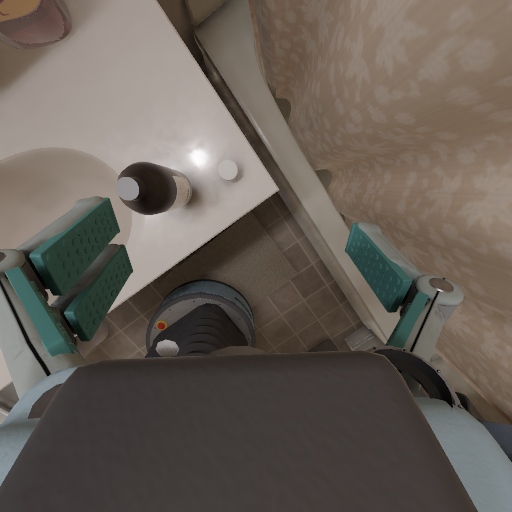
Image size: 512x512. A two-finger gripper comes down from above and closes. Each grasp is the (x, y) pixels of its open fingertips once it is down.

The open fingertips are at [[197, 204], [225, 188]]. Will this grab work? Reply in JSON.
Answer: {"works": false, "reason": "misses"}

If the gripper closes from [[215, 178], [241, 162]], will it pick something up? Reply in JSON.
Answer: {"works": true}

